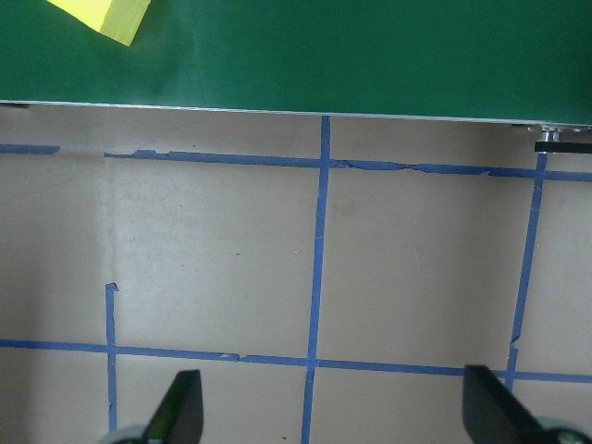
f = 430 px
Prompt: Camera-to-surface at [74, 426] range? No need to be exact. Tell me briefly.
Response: Around 54 cm.

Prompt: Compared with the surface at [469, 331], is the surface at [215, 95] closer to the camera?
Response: Yes

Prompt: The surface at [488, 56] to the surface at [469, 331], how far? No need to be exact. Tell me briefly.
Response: Around 30 cm.

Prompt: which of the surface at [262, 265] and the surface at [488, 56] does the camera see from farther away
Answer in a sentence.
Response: The surface at [262, 265] is further away.

